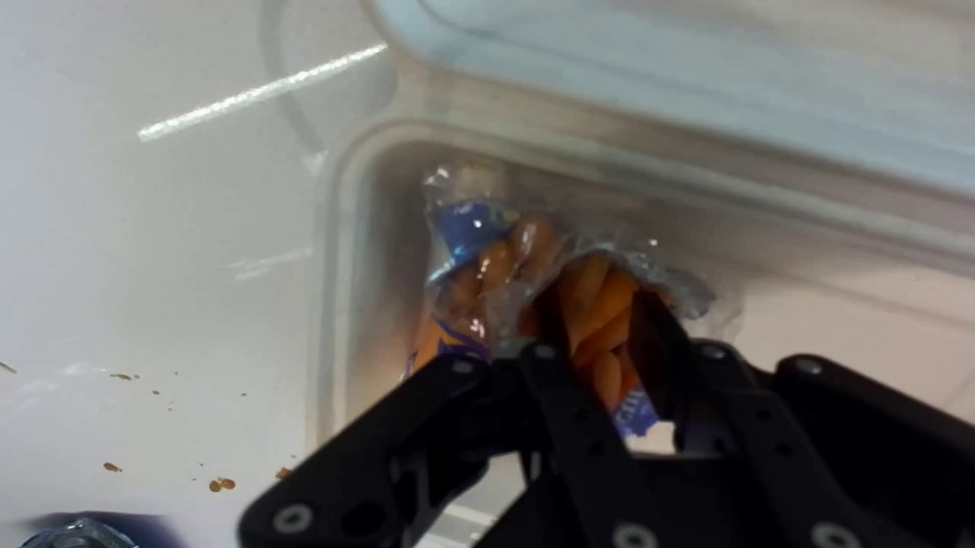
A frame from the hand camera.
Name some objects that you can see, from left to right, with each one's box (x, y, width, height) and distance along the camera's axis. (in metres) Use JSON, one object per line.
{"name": "clear plastic container", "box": [308, 0, 667, 545], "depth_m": 0.166}
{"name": "clear plastic lid", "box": [369, 0, 606, 273], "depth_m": 0.146}
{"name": "plastic bag of carrots", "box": [407, 158, 333, 277], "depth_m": 0.162}

